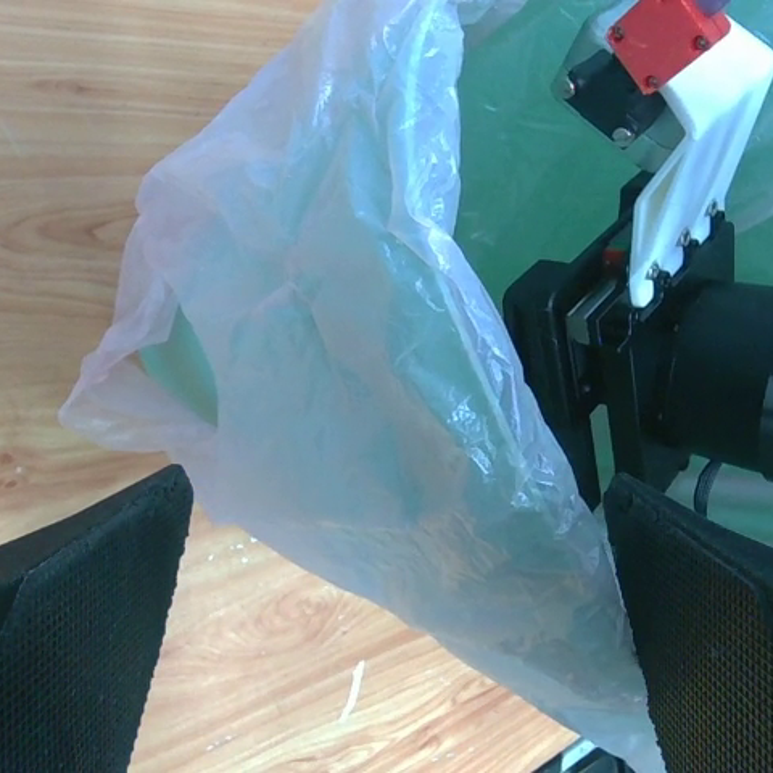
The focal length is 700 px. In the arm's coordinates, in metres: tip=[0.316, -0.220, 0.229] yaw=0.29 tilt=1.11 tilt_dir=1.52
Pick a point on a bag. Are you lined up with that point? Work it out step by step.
Bag: pixel (377, 419)
Where the gripper would land if lowered straight down: (392, 480)
Error right in the picture ≈ -0.008 m
Error up in the picture ≈ 0.012 m
Picture right, in the arm's axes = (cos(yaw), sin(yaw)) = (cos(0.29), sin(0.29)) = (0.958, 0.286)
Picture up, in the arm's axes = (-sin(yaw), cos(yaw)) = (-0.286, 0.958)
Move = error right × picture right + error up × picture up = -0.008 × (0.958, 0.286) + 0.012 × (-0.286, 0.958) = (-0.011, 0.009) m
Goal = tip + move = (0.316, -0.220) + (-0.011, 0.009) = (0.305, -0.211) m
Length of the move = √((-0.011)² + 0.009²) = 0.014 m
Lined up (within 0.02 m)? 0.014 < 0.02, so yes
